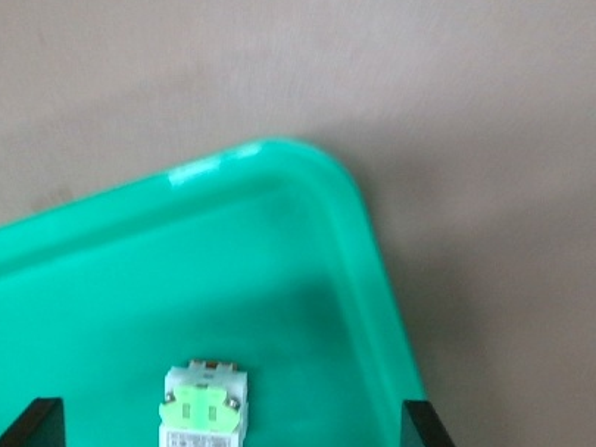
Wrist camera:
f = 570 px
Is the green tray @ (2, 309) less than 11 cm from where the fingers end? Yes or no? no
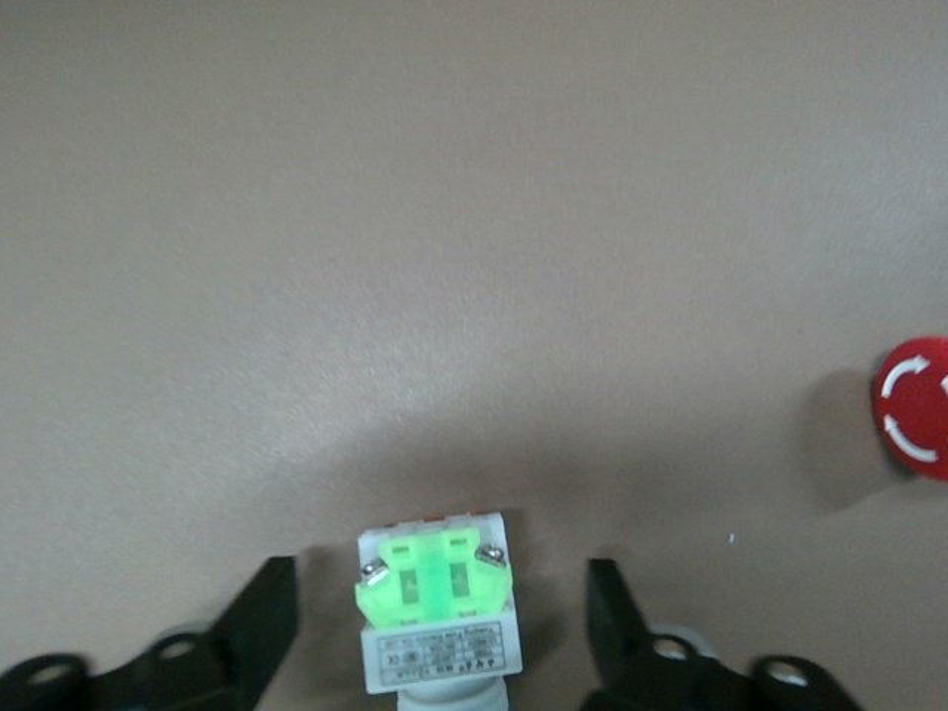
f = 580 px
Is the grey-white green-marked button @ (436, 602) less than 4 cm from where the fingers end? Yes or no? yes
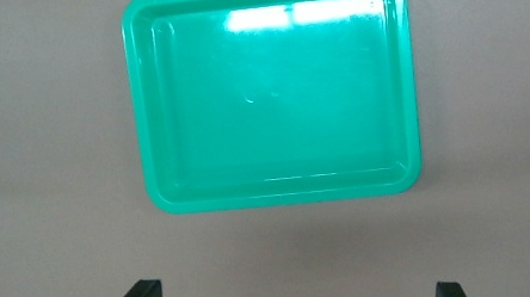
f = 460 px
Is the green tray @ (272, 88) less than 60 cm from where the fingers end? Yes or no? yes
